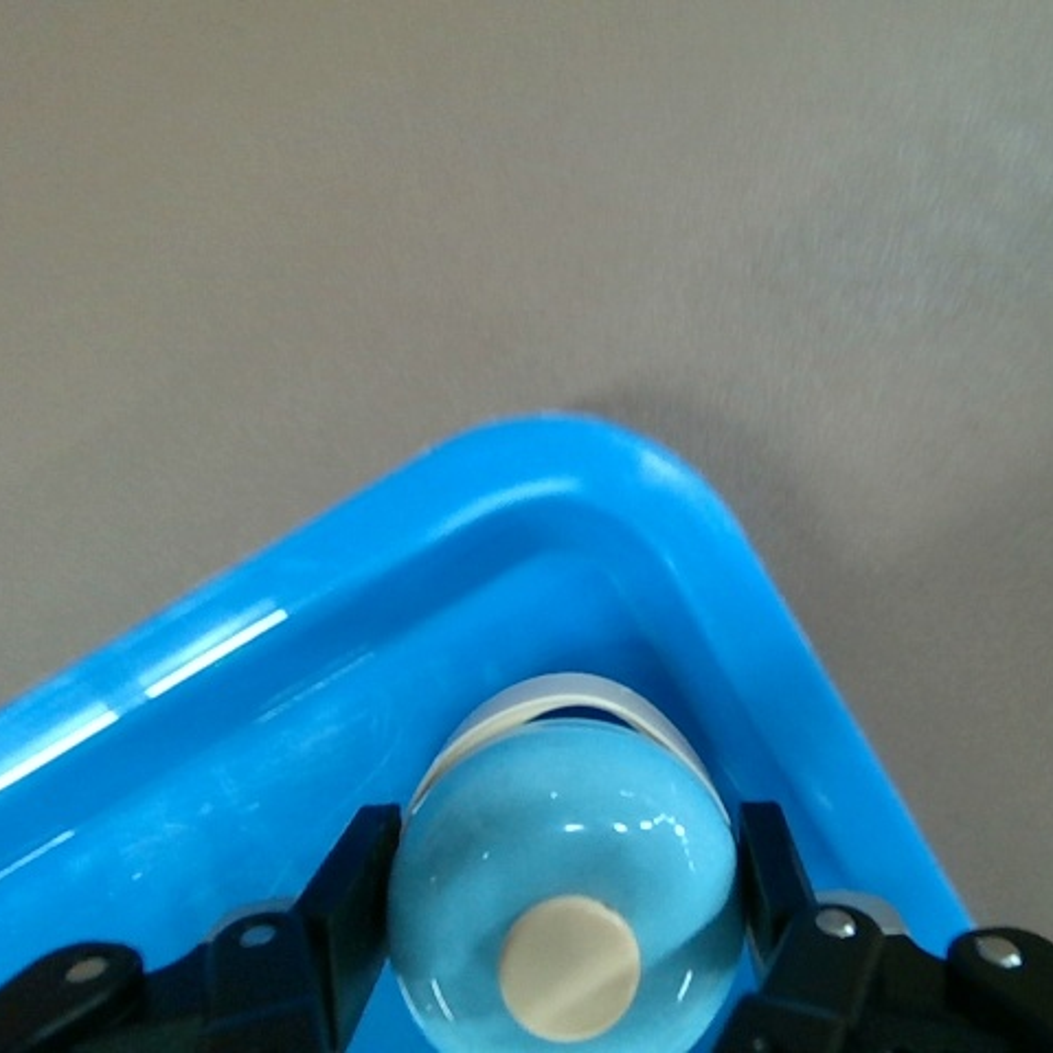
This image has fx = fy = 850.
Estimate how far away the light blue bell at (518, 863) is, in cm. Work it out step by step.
True size ≈ 5.3 cm
Edge pixels: (393, 863), (736, 863)
Size in pixels = 736 - 393 = 343 px
Depth = focal length · true size / size in pixels = 850 · 5.3 / 343 = 13.1 cm
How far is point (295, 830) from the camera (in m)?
0.174
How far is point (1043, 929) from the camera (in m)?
0.171
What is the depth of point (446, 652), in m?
0.172
